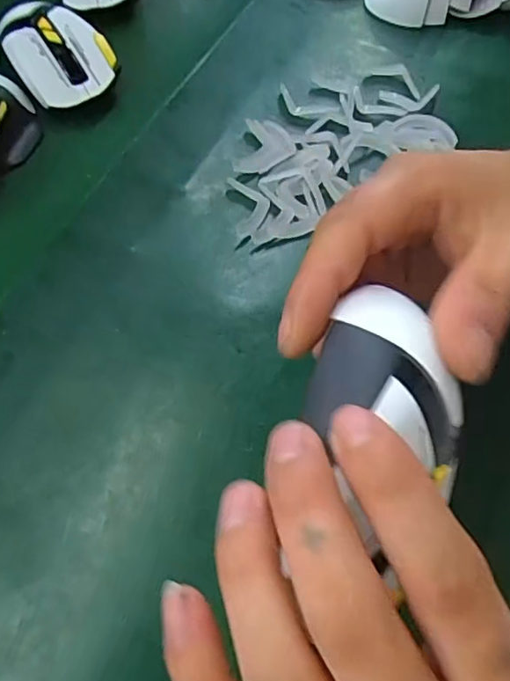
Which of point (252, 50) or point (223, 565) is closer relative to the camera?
point (223, 565)

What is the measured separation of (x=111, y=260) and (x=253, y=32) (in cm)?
23.8

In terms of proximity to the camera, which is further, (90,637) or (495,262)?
(90,637)

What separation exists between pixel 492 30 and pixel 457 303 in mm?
390

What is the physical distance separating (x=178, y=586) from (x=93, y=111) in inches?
13.94

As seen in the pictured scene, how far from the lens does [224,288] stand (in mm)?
330

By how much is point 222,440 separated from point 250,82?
27.8 cm

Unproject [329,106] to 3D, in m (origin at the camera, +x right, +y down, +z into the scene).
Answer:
(0.052, -0.164, 0.409)

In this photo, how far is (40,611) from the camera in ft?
0.77

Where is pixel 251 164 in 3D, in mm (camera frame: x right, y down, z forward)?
(-2, -113, 374)

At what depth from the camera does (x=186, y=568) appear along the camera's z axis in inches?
9.84

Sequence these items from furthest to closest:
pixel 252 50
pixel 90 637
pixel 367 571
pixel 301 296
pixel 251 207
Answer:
pixel 252 50
pixel 251 207
pixel 90 637
pixel 301 296
pixel 367 571

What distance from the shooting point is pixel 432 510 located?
0.14 m

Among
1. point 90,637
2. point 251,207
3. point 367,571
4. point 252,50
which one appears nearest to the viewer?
point 367,571

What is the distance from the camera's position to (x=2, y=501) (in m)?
0.26

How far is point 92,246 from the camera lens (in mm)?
335

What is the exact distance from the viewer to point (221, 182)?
0.37 meters

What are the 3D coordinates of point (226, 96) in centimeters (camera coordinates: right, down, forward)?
(-2.1, -17.4, 41.6)

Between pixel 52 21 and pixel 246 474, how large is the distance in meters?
0.34

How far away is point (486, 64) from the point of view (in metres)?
0.47

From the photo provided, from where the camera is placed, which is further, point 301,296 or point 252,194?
point 252,194

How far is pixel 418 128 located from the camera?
40.1 cm

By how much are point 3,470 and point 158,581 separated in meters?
0.09
